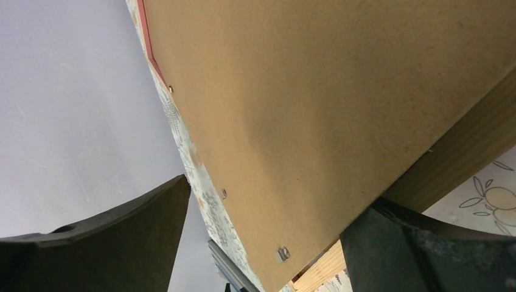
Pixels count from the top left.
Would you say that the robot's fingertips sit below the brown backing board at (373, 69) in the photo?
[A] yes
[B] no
[A] yes
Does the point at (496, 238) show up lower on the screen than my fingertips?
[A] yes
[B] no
[A] yes
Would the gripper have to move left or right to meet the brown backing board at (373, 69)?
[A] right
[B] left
[A] right
